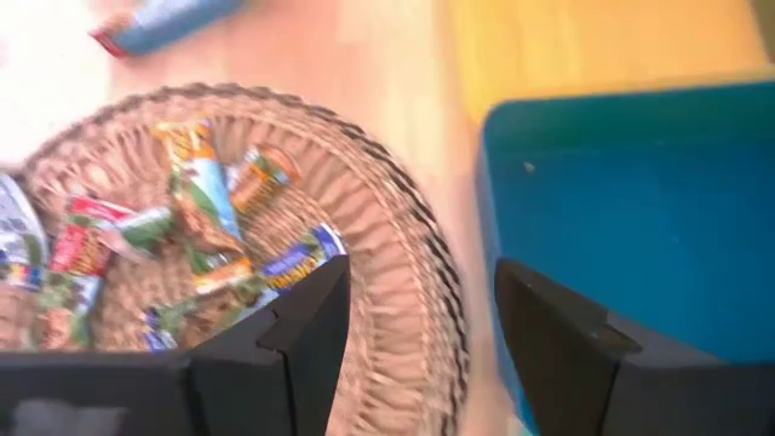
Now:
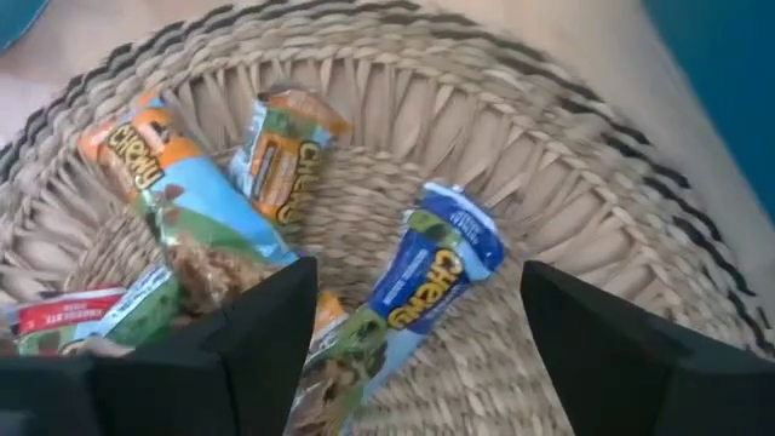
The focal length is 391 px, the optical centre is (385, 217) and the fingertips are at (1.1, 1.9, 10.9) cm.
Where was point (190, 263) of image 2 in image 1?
[183, 212]
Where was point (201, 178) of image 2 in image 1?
[209, 172]
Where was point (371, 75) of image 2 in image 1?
[324, 157]
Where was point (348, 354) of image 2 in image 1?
[239, 288]
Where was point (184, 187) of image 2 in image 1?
[199, 172]
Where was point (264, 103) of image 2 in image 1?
[258, 150]
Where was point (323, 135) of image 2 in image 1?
[283, 177]
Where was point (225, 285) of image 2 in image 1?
[196, 229]
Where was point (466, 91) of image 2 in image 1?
[369, 186]
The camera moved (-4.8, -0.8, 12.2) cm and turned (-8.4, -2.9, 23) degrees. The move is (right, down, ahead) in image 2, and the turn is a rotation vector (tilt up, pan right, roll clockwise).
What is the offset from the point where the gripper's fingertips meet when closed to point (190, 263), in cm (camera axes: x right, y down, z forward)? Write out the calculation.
Same point in image 1: (183, 212)
Lens distortion: small
Corrected for the turn = (183, 212) rotated by (8.4, 2.9, -23) degrees = (210, 230)
Disparity in y = 230 - 263 = -33 px
Pixels from centre = 230 - 217 = 13 px
Depth = (focal length · move down - pixels from centre · move ahead) / disparity = (391 · (-0.8) - 13 · 12.2) / (-33) = (-312.8 - 158.6) / (-33) = -471.4 / (-33) = 14.3 cm
Right of the camera = (x - centre x) · depth / focal length = (190 - 385) · 14.3 / 391 = -7.1 cm
Down from the camera = (y - centre y) · depth / focal length = (263 - 217) · 14.3 / 391 = 1.7 cm
Offset = (right, down, depth) - fingertips = (-7.1, 1.7, 14.3) - (1.1, 1.9, 10.9) = (-8.2, -0.2, 3.4) cm
Between the fingers? no
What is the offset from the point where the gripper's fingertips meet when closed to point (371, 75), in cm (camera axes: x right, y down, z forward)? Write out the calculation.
Same point in image 1: (324, 157)
Lens distortion: small
Corrected for the turn = (324, 157) rotated by (8.4, 2.9, -23) degrees = (312, 125)
Disparity in x = 312 - 371 = -59 px
Pixels from centre = 312 - 385 = -73 px
Depth = (focal length · move right - pixels from centre · move ahead) / disparity = (391 · (-4.8) - (-73) · 12.2) / (-59) = (-1876.8 - (-890.6)) / (-59) = -986.2 / (-59) = 16.7 cm
Right of the camera = (x - centre x) · depth / focal length = (371 - 385) · 16.7 / 391 = -0.6 cm
Down from the camera = (y - centre y) · depth / focal length = (75 - 217) · 16.7 / 391 = -6.1 cm
Offset = (right, down, depth) - fingertips = (-0.6, -6.1, 16.7) - (1.1, 1.9, 10.9) = (-1.7, -8.0, 5.8) cm
Between the fingers? no
